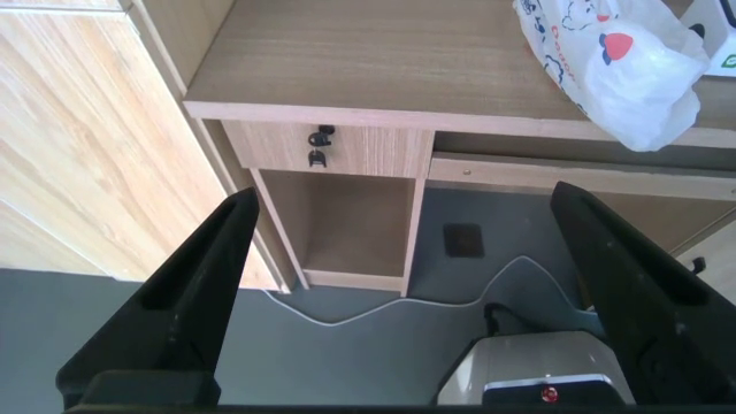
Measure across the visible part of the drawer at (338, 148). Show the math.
True size: about 29.4 cm
Edges: (232, 143), (430, 154)
Size in pixels = sqrt((430 - 232)^2 + (154 - 143)^2) = 198 px
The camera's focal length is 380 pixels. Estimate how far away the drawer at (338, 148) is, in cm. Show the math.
Depth = focal length * true size / size in pixels = 380 * 29.4 / 198 = 56.4 cm
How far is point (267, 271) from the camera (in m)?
0.927
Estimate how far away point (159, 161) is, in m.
0.594
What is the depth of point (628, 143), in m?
0.412
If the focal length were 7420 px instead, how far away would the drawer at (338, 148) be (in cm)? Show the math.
Depth = focal length * true size / size in pixels = 7420 * 29.4 / 198 = 1101.8 cm
